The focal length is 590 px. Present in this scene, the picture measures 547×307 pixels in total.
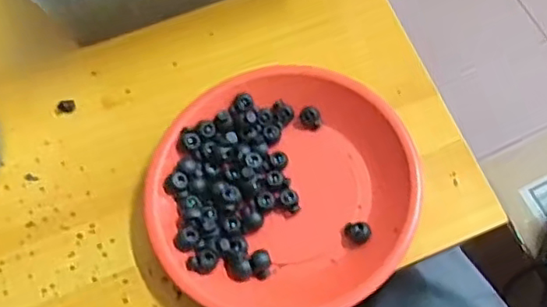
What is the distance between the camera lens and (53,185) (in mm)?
487

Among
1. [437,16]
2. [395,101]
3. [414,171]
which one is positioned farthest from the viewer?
[437,16]

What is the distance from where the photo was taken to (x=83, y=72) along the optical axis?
523 millimetres

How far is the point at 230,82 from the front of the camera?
1.572 ft

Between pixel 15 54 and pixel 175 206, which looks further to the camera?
pixel 15 54

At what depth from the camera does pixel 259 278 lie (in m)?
0.436

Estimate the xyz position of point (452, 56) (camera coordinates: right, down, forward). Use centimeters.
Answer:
(49.9, -27.1, 159.6)

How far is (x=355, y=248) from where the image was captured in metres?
0.440

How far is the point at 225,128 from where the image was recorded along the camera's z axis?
471mm

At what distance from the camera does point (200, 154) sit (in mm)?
465

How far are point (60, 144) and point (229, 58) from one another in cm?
15.0

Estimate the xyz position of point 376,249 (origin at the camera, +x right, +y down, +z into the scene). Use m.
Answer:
(0.076, 0.071, 0.434)

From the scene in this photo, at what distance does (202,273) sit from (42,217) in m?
0.136

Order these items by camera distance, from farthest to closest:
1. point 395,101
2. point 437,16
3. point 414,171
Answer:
point 437,16 → point 395,101 → point 414,171

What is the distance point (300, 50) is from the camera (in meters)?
0.526

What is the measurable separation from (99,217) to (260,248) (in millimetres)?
124

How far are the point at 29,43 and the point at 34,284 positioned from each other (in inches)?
8.11

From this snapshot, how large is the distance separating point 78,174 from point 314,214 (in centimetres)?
18.4

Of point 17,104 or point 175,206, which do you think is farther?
point 17,104

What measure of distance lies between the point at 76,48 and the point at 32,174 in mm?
115

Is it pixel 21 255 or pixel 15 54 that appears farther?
pixel 15 54

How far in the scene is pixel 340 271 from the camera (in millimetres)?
435

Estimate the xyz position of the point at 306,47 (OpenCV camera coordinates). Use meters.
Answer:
(0.030, -0.095, 0.526)
